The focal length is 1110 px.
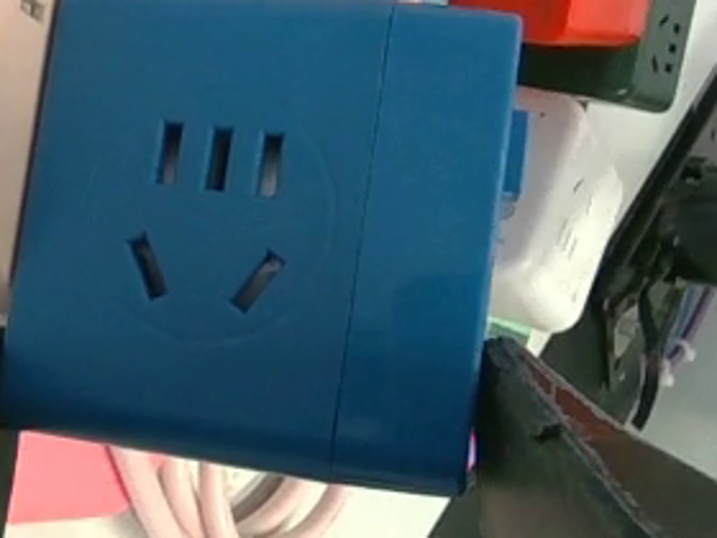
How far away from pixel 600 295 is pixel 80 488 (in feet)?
1.138

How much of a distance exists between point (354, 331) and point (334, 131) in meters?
0.024

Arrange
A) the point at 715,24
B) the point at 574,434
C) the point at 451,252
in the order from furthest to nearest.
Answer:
the point at 715,24 > the point at 451,252 > the point at 574,434

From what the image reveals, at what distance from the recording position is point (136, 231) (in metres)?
0.133

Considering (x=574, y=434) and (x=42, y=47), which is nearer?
(x=574, y=434)

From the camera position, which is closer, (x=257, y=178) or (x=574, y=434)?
(x=574, y=434)

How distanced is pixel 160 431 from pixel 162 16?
0.051m

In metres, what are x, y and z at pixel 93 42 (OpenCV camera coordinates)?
(-0.033, -0.028, 0.136)

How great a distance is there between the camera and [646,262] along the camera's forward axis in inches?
22.38

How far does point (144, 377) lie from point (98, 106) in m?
0.034

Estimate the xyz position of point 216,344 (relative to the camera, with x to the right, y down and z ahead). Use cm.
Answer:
(-1.7, 0.9, 13.2)

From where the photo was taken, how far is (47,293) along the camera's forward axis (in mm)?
133

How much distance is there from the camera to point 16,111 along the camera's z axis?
130mm

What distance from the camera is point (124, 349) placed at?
0.434 ft

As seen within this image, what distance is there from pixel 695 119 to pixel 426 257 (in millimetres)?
511

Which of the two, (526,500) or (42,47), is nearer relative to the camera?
(526,500)

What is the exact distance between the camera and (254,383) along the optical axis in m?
0.131

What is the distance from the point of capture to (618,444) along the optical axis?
10.4 centimetres

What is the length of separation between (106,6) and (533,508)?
3.10 inches

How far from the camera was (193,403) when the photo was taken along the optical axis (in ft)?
0.431

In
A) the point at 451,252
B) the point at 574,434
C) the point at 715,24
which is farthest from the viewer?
the point at 715,24

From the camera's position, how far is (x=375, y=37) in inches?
5.29

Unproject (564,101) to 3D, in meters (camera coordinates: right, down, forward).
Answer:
(0.059, -0.049, 0.323)
